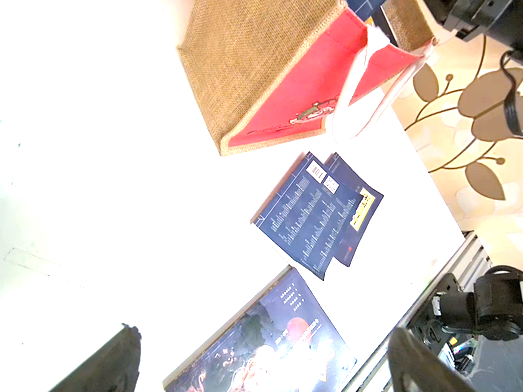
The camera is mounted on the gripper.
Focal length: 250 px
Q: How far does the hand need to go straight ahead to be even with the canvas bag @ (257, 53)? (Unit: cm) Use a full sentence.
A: Looking down the gripper's axis, the fingertips are behind the canvas bag @ (257, 53) by 26.5 centimeters.
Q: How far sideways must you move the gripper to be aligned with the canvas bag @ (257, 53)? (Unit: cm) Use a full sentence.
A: The side-to-side move that centers the gripper on the canvas bag @ (257, 53) is 0.9 centimeters left.
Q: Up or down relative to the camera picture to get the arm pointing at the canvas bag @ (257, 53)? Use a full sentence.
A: To line up on the canvas bag @ (257, 53), the camera view shows the gripper should go up.
